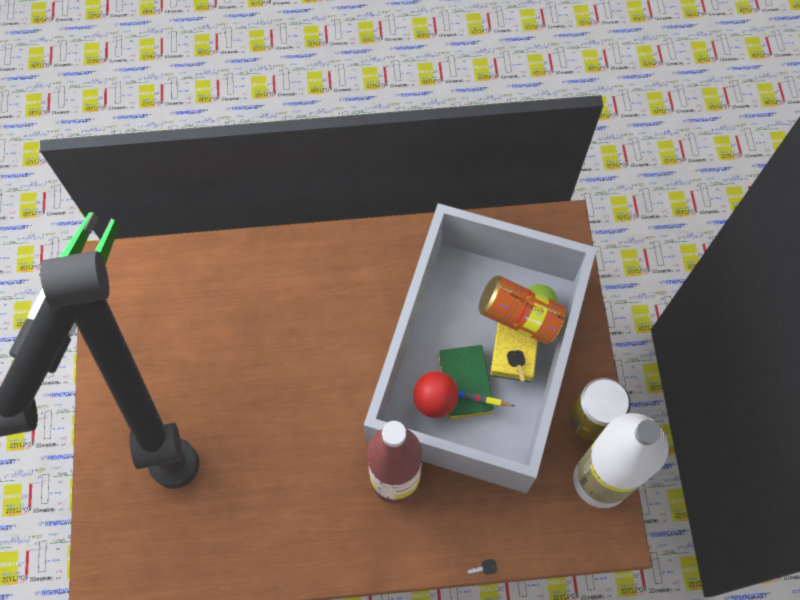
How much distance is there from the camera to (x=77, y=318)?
114.4cm

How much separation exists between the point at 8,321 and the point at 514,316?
1506 mm

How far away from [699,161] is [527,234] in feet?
4.101

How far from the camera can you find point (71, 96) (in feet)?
8.786

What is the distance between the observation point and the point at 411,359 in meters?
1.583

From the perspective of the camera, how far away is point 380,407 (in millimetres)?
1447

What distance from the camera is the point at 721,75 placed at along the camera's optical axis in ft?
8.859

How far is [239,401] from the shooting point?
156.0cm

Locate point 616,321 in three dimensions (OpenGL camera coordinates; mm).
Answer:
(541, -54, -2432)

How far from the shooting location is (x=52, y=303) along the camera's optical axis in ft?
3.620

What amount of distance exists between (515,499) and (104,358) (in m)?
0.664

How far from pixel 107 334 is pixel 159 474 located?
38.1 cm

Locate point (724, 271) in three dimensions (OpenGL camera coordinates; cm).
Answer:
(63.0, 5.5, -189.1)

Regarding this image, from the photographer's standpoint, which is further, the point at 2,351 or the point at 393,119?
the point at 2,351

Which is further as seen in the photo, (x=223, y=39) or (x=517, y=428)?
(x=223, y=39)

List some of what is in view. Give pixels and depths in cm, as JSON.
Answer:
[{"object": "can", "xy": [598, 407], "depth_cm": 144.2}]

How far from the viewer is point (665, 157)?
2605 mm

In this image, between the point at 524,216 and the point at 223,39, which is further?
the point at 223,39
